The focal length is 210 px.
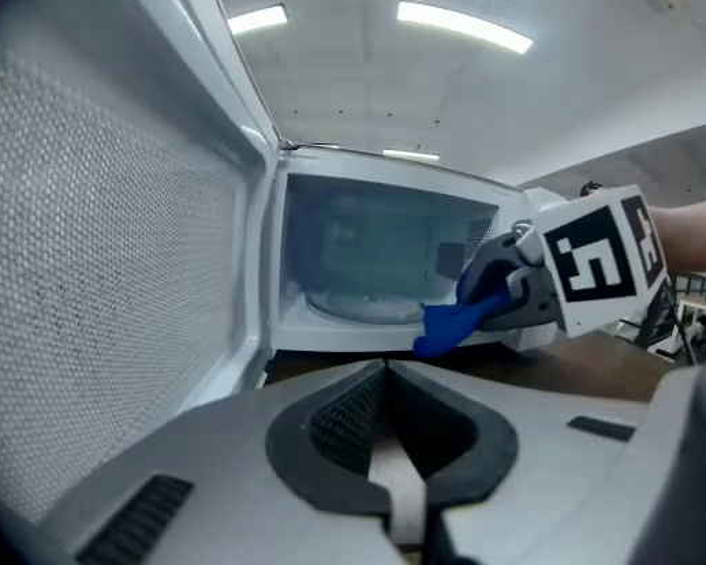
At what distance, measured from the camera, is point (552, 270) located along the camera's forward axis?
0.323 feet

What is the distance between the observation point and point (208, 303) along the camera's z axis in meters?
0.127

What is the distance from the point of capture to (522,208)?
9.01 inches

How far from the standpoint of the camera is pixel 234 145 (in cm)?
11.4

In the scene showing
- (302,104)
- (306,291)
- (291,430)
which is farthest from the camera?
(302,104)

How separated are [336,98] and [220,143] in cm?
469.4

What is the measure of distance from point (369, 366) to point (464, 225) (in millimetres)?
324

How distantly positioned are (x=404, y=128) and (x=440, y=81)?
1642 millimetres

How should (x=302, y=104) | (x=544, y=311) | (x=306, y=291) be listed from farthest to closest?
(x=302, y=104) → (x=306, y=291) → (x=544, y=311)

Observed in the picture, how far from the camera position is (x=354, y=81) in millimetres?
2644

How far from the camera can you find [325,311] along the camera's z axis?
304 mm

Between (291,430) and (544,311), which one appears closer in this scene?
(291,430)

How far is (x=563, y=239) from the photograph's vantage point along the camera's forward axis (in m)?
0.084

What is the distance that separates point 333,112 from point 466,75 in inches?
110.86

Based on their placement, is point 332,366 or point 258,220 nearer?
point 258,220

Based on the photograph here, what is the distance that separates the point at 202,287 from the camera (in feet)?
0.391

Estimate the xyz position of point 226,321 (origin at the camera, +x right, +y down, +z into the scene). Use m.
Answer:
(-0.099, 0.031, 0.152)

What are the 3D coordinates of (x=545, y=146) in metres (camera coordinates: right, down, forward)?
(2.771, -1.960, 1.822)

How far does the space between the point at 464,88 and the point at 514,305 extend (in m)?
4.236

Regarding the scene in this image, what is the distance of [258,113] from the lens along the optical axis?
0.119 metres

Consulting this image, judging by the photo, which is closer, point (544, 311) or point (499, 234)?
point (544, 311)

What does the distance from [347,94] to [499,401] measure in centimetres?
469.4

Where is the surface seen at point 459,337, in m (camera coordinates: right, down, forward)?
(0.117, 0.064, 0.209)
